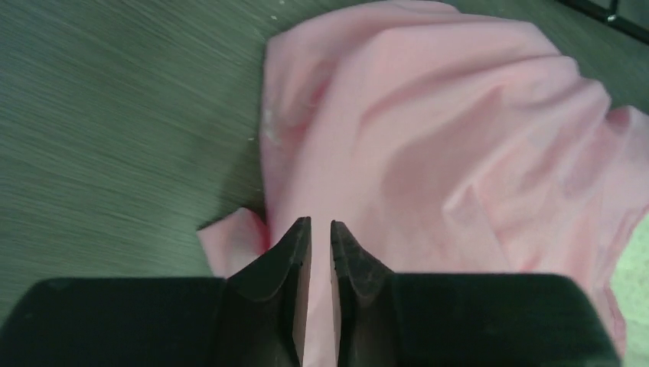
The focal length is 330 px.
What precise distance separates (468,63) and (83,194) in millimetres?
315

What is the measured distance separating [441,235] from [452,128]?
0.09 meters

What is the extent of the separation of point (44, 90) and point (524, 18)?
17.93 inches

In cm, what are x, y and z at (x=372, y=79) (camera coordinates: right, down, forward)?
(3.6, -8.0, 25.0)

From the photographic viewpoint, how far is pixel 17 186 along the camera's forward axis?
0.741 feet

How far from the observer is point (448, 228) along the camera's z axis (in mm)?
266

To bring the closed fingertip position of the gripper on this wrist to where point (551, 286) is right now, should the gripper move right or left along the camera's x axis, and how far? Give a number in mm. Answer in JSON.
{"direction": "right", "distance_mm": 26}

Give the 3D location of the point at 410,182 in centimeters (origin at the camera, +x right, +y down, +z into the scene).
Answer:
(7.1, -0.3, 27.0)

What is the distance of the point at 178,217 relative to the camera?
27.1 centimetres

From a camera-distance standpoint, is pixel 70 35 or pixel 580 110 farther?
pixel 580 110

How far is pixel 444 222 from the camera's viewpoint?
0.27 meters

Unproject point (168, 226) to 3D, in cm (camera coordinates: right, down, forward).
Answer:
(-12.7, 3.3, 26.9)

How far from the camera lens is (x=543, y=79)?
0.28 metres

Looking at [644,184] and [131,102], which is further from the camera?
[644,184]

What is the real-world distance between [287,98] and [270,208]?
0.09 m

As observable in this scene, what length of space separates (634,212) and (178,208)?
0.46 metres

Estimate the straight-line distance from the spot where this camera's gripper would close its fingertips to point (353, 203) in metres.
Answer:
0.12

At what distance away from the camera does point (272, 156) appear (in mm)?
269

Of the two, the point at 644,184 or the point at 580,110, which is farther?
the point at 644,184

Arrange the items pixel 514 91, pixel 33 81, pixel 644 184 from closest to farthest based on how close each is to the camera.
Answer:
pixel 33 81
pixel 514 91
pixel 644 184

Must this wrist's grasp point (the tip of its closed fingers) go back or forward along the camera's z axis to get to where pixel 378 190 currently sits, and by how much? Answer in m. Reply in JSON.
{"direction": "forward", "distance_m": 0.124}

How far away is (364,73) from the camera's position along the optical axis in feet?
0.81

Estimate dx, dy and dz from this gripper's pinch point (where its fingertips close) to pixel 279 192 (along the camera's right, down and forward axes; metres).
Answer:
(-0.032, -0.013, 0.105)

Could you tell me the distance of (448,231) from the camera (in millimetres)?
266

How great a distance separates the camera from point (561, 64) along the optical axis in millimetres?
283

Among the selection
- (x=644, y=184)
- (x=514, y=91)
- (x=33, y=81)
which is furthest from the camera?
(x=644, y=184)

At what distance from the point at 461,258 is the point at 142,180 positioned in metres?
0.26
